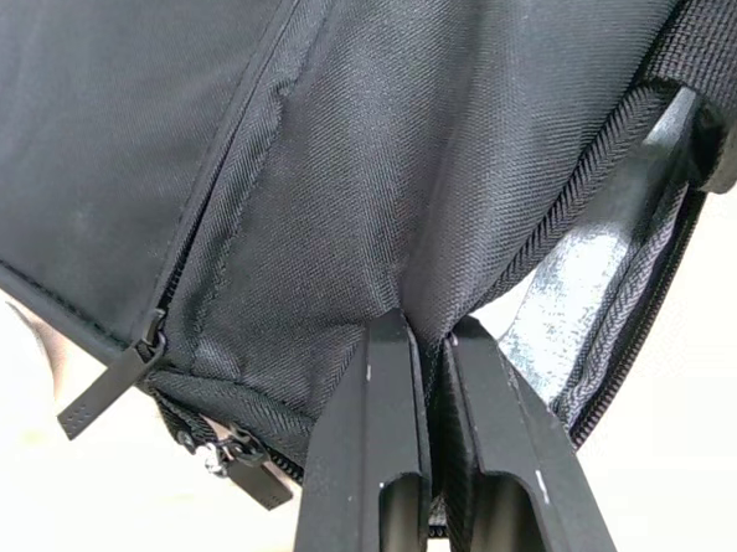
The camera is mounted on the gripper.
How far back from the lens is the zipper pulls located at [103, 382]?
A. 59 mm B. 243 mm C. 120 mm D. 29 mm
C
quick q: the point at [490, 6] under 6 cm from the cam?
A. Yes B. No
B
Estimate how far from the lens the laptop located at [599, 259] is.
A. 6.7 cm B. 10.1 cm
B
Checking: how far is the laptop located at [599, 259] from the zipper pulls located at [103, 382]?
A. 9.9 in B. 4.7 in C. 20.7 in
B
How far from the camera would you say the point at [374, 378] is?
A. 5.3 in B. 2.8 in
B
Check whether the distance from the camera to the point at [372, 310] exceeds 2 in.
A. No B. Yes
B
